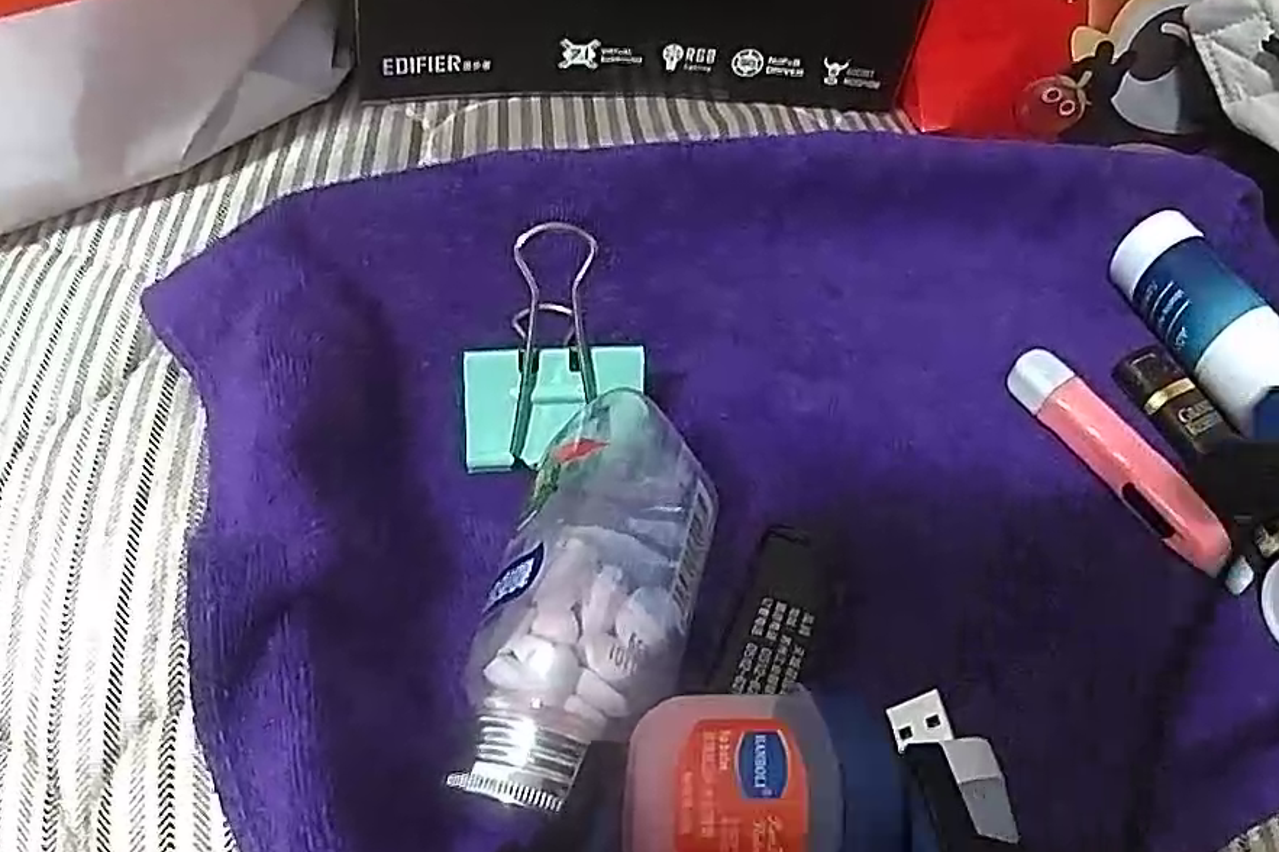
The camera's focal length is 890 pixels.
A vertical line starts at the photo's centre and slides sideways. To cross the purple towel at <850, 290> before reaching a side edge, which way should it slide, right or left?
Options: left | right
right
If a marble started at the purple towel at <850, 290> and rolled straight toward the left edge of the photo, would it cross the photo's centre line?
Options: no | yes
yes
